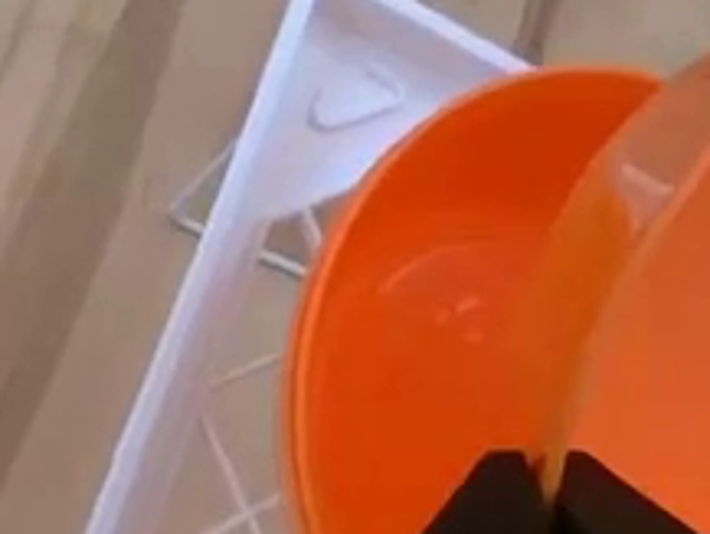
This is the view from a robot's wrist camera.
The camera is separated from the spot at pixel column 692, row 417 by 14.4 cm.
Judging by eye, the spot at pixel column 286, row 175 is 21.5 cm from the camera.
The real-world distance between the spot at pixel column 286, row 175 and the spot at pixel column 266, row 532 is approximately 7.0 cm.
